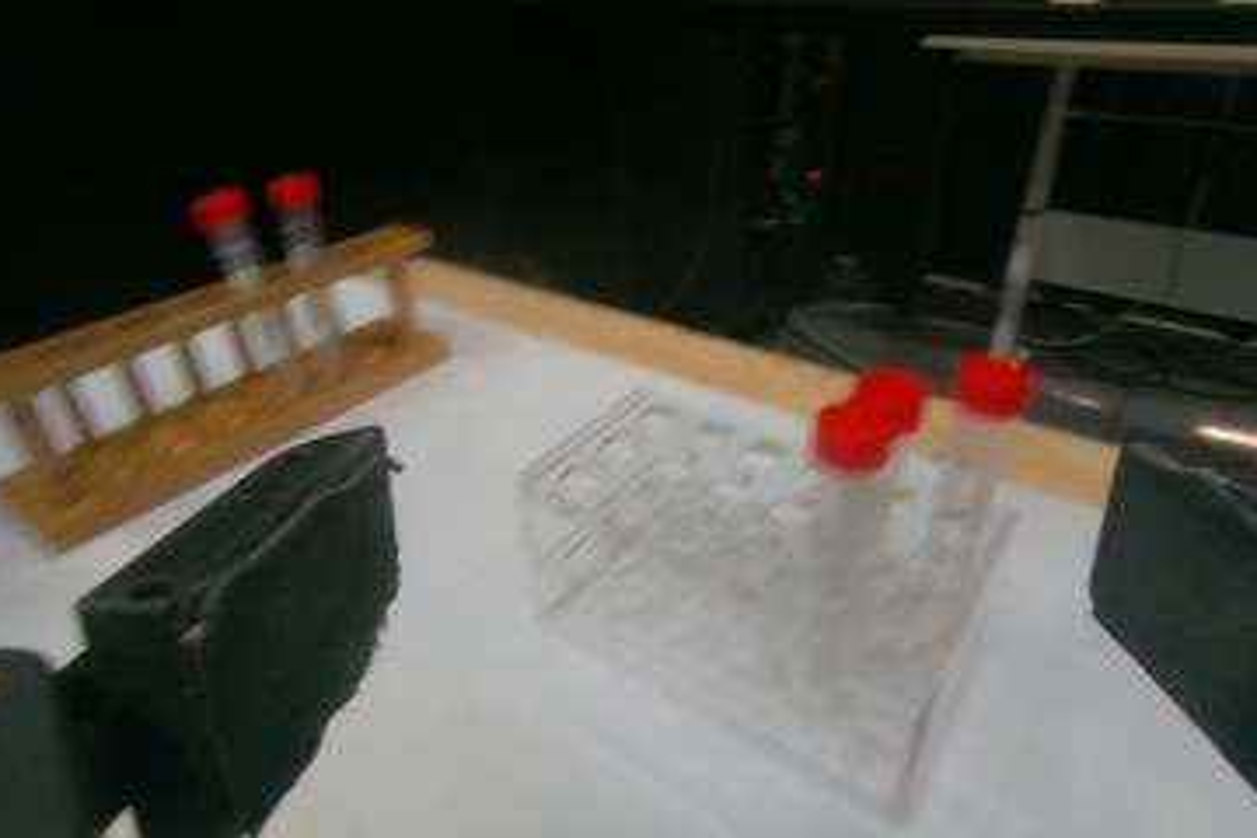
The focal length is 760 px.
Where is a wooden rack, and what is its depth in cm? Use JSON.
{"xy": [89, 480], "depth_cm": 37.3}
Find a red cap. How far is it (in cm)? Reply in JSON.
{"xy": [993, 378], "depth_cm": 21.4}
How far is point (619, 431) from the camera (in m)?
0.299
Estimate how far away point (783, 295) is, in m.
1.980
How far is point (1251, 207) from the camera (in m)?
1.555
